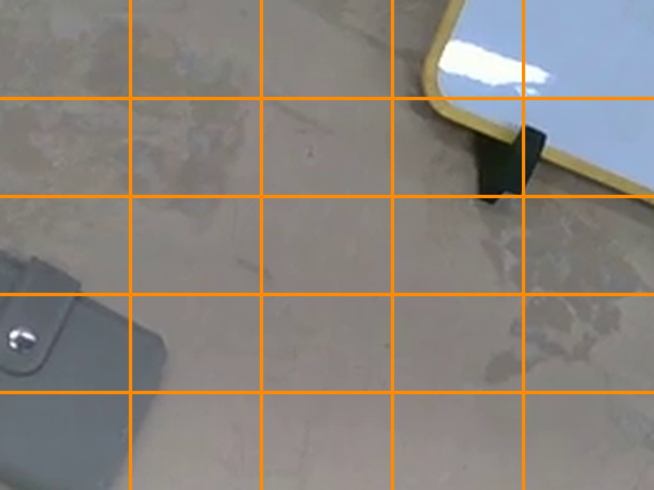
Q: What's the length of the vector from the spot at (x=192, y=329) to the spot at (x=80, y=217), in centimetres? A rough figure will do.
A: Approximately 6 cm
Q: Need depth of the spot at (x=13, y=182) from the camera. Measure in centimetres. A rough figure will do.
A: Approximately 39 cm
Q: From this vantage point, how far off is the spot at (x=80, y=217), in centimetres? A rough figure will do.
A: Approximately 39 cm
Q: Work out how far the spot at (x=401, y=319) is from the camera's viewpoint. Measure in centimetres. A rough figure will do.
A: Approximately 44 cm
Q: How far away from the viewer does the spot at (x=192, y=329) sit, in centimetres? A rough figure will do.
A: Approximately 40 cm
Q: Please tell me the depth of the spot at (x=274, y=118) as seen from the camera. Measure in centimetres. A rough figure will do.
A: Approximately 45 cm
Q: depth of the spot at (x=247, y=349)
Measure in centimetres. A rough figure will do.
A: Approximately 41 cm
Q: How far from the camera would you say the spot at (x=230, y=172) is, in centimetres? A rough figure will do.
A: Approximately 43 cm
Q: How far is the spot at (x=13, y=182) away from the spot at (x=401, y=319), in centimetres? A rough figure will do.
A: Approximately 18 cm
